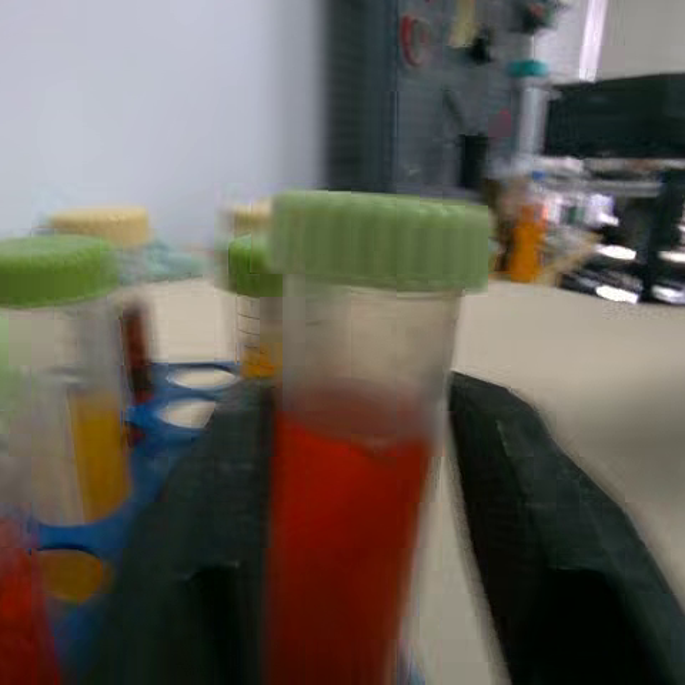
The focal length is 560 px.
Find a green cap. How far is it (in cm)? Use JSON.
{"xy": [351, 239], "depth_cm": 7.6}
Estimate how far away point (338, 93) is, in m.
1.077
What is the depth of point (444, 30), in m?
1.071
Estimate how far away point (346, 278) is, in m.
0.078
